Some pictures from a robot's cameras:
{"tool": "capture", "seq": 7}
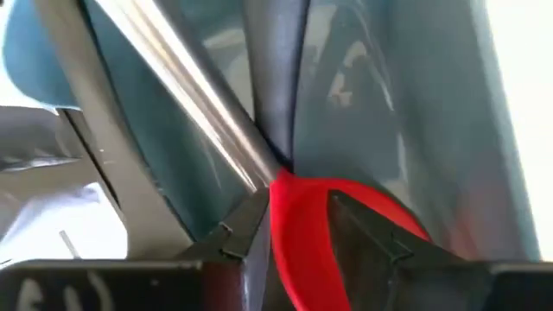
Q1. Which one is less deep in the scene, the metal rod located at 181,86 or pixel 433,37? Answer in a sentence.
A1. Comparing how far the metal rod located at 181,86 and pixel 433,37 are from the camera, the nearer is the metal rod located at 181,86.

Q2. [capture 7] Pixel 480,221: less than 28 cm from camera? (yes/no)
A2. yes

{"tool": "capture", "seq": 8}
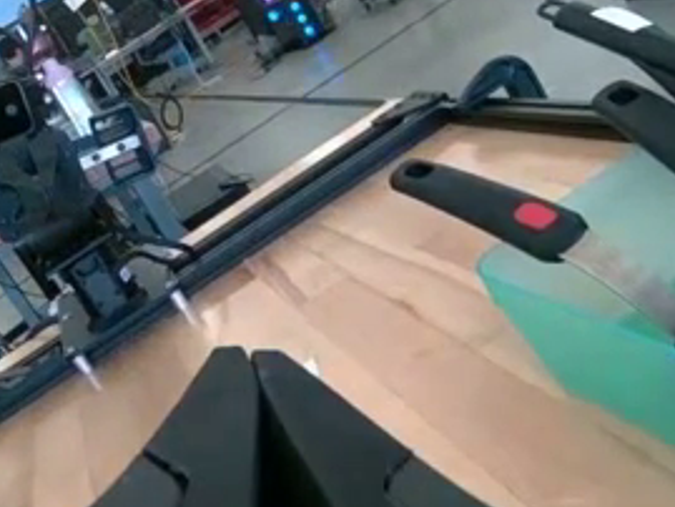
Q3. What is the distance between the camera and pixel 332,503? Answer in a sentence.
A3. The z-distance from the camera to pixel 332,503 is 6.9 cm.

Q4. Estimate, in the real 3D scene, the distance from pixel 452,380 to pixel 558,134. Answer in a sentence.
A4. The Euclidean distance from pixel 452,380 to pixel 558,134 measures 28.5 cm.

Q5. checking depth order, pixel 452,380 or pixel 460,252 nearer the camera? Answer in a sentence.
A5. For pixel 452,380 versus pixel 460,252, closer to the camera is pixel 452,380.

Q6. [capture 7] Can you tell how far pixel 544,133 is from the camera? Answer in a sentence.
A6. Along the camera's viewing axis, pixel 544,133 is 11.7 cm out.

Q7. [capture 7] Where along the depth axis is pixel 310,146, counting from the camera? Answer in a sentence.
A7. The camera is separated from pixel 310,146 by 15.3 cm.

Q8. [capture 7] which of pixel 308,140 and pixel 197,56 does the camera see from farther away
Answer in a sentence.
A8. Measured from the camera, the farther of pixel 308,140 and pixel 197,56 is pixel 308,140.

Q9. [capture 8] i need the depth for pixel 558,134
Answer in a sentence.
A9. The camera is separated from pixel 558,134 by 66.4 cm.

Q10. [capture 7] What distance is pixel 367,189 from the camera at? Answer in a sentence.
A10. The camera sees pixel 367,189 at a depth of 14.4 cm.

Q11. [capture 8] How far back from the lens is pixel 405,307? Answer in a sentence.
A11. From where the picture was taken, pixel 405,307 is about 54.3 cm away.

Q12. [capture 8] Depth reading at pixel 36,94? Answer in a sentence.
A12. The estimated depth of pixel 36,94 from the camera is 57.5 cm.

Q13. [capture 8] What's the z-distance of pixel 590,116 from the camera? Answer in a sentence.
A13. The depth of pixel 590,116 is 62.5 cm.

